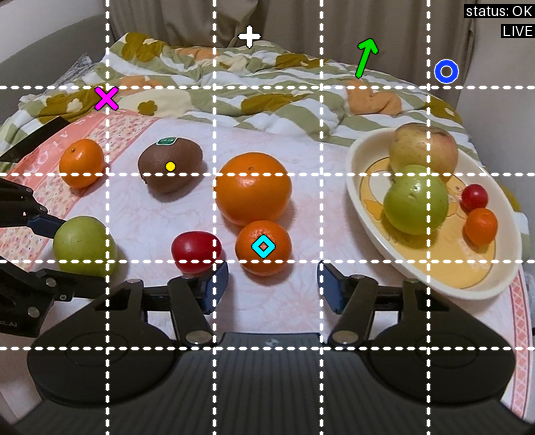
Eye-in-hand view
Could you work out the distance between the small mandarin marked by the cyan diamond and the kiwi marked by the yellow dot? Around 0.112 m
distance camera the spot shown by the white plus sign Around 1.143 m
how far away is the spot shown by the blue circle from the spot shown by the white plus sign Around 1.093 m
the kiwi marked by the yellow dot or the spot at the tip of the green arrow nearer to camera The kiwi marked by the yellow dot
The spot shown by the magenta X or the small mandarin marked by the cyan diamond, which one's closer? The small mandarin marked by the cyan diamond
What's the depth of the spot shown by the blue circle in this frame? Around 0.935 m
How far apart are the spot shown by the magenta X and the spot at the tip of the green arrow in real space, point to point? Around 1.256 m
